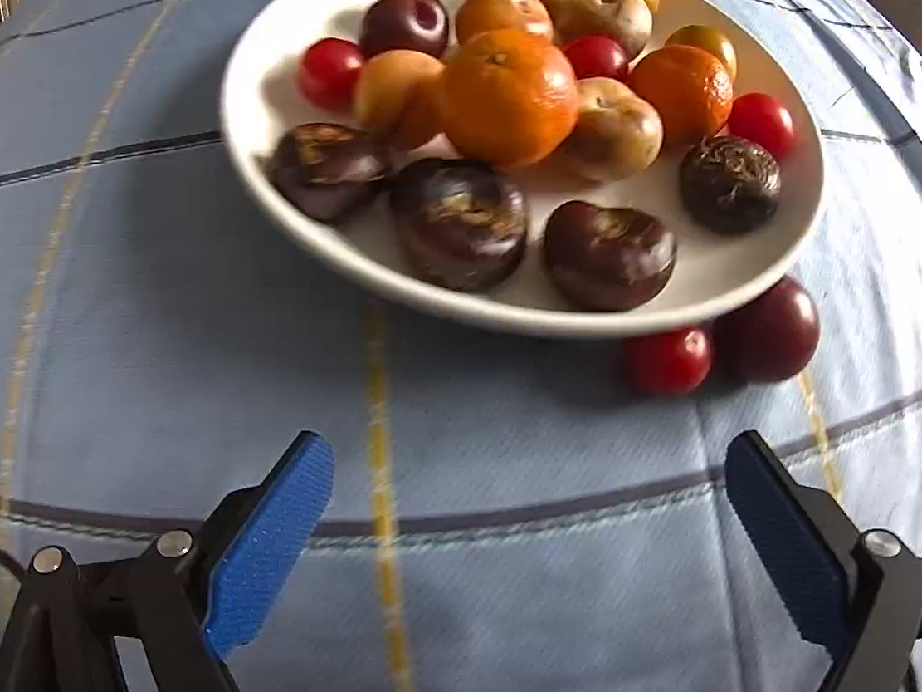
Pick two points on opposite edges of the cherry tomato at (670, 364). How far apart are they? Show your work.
Physical size ≈ 2.7 cm
Endpoints: (628, 372), (713, 356)
Size in the image = √((713 - 628)² + (372 - 356)²) = 86 px
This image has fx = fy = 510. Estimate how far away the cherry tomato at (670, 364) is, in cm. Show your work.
Depth = focal length × physical size / size in the image = 510 × 2.7 / 86 = 16.0 cm
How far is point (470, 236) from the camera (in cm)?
14.4
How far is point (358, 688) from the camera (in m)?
0.108
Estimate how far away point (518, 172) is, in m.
0.186
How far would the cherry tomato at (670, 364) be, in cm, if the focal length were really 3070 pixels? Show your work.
Depth = focal length × physical size / size in the image = 3070 × 2.7 / 86 = 96.4 cm
